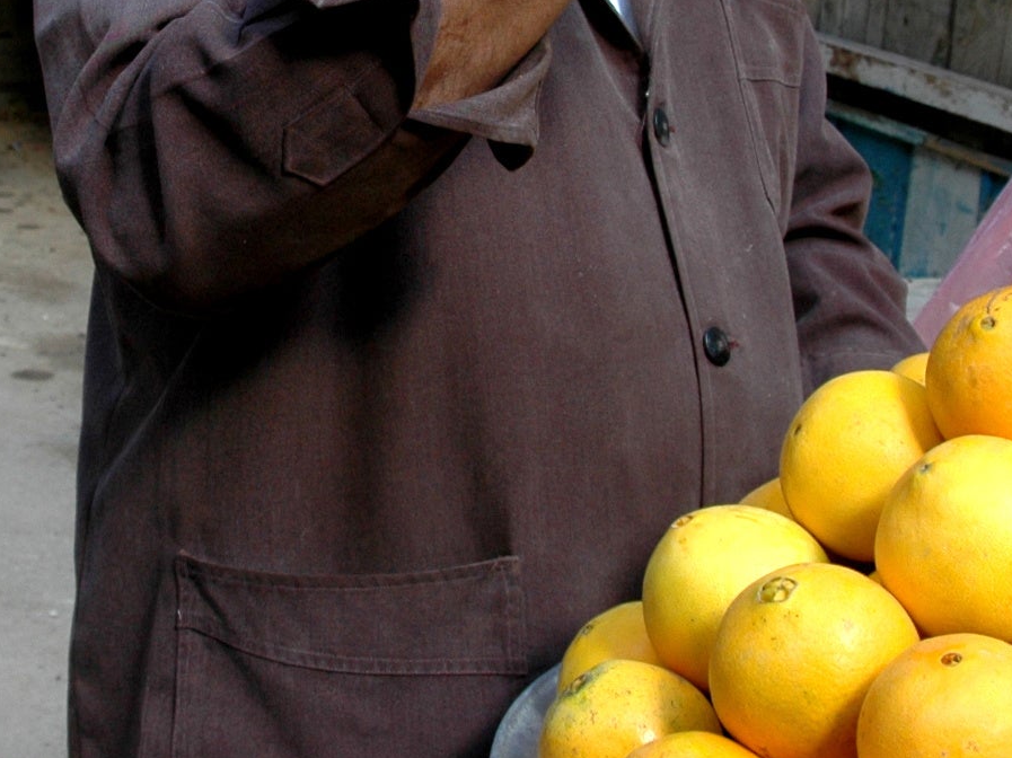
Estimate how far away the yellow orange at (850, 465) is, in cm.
144.8
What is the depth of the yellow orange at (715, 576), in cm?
136.2
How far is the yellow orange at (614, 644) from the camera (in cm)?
143.6
